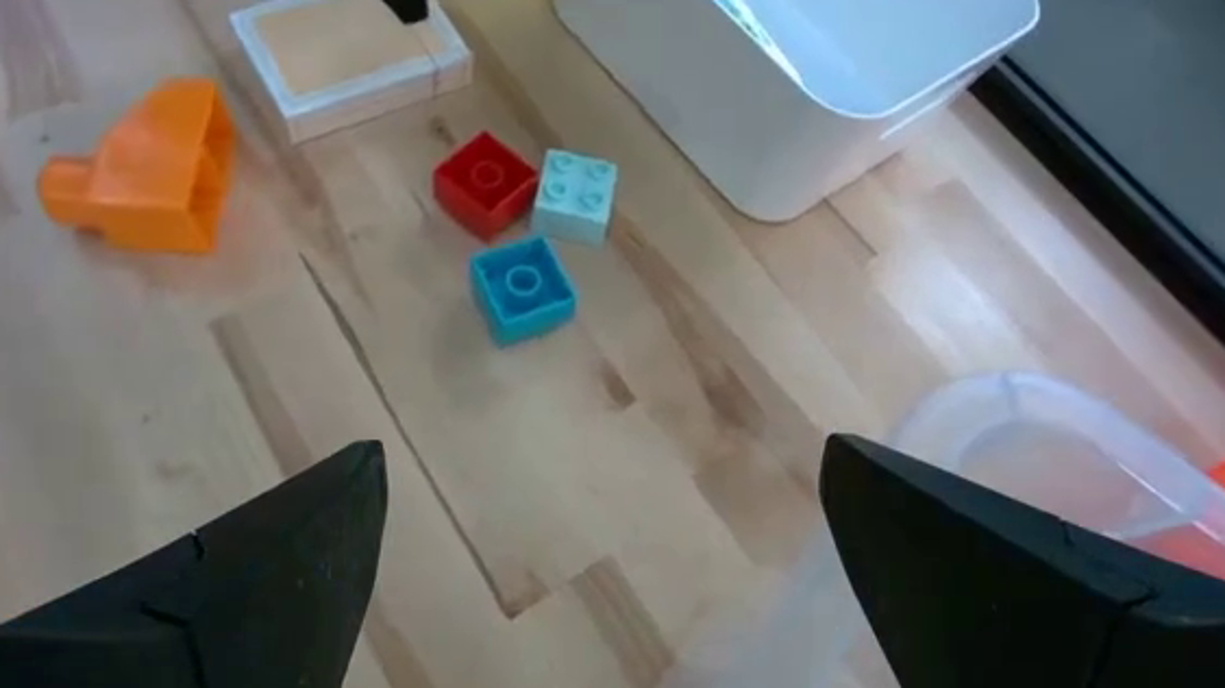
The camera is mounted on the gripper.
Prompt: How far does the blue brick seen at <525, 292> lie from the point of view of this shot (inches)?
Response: The range from the camera to the blue brick seen at <525, 292> is 10.7 inches.

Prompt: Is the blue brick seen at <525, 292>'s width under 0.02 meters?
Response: Nope.

